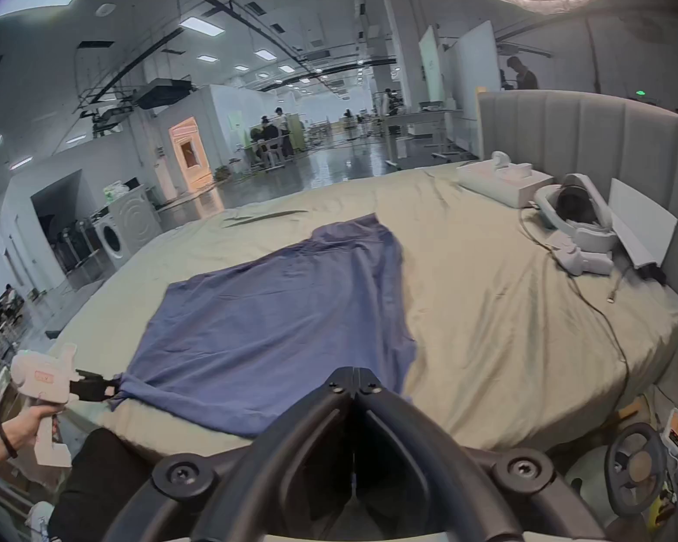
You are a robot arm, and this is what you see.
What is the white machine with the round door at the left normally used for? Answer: Washing clothes
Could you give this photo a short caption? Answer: A blue cloth lies spread out on a bed in a large indoor workspace as a hand-held gripper grasps one corner.
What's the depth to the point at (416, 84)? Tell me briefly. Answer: It's about 15 ft away.
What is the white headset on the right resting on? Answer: The bed
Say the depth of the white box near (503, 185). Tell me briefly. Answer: Roughly 2 ft.
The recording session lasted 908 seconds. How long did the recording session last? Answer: 908 seconds
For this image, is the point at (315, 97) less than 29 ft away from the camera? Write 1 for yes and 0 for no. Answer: 1
